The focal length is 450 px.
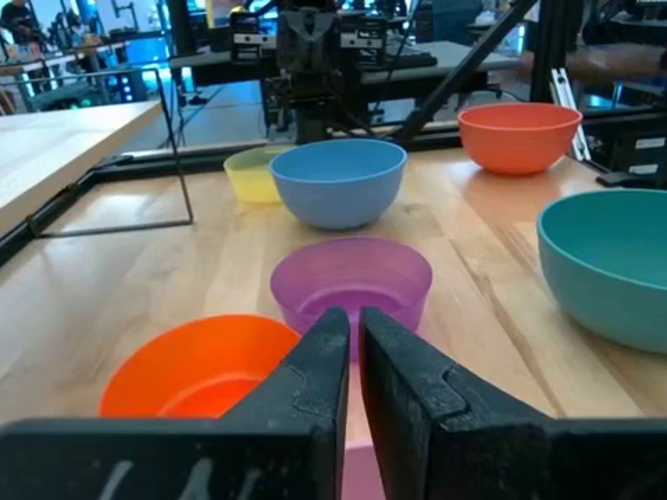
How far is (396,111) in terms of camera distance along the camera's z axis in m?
0.959

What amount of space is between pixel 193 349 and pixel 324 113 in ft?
1.660

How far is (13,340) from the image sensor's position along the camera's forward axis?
1.201 ft

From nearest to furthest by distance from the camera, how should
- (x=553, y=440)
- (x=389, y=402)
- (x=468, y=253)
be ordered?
(x=553, y=440) → (x=389, y=402) → (x=468, y=253)

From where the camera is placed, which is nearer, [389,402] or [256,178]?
[389,402]

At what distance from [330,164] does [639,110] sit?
562 millimetres

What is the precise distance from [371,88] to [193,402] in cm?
80.2

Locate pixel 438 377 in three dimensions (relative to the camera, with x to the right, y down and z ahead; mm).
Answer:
(16, 20, 71)

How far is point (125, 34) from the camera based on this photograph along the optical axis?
14.461ft

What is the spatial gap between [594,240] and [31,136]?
47.2 centimetres

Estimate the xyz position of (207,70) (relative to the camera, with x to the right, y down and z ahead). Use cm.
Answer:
(-28.5, -40.7, 100.9)

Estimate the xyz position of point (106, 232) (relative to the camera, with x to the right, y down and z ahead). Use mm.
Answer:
(-281, -21, 544)

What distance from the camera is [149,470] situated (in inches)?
1.38

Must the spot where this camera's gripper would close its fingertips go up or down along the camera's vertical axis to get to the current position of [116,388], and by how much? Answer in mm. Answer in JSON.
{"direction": "down", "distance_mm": 60}

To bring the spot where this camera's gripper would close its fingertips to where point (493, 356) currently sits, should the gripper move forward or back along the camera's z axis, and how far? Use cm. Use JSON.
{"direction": "forward", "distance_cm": 20.2}

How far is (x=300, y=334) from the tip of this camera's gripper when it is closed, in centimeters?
20.9

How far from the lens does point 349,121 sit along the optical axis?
29.54 inches

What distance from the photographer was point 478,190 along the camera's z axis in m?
0.563

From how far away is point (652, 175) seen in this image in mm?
765

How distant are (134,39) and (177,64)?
13.788 feet

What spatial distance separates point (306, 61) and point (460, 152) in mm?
307

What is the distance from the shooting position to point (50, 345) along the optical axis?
1.171 ft

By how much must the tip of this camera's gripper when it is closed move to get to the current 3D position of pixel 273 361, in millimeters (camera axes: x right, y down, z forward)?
(-46, 53, 183)

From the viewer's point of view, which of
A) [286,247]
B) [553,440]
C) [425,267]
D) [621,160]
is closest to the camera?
[553,440]

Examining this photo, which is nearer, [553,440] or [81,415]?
[553,440]

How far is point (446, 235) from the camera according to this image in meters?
0.470
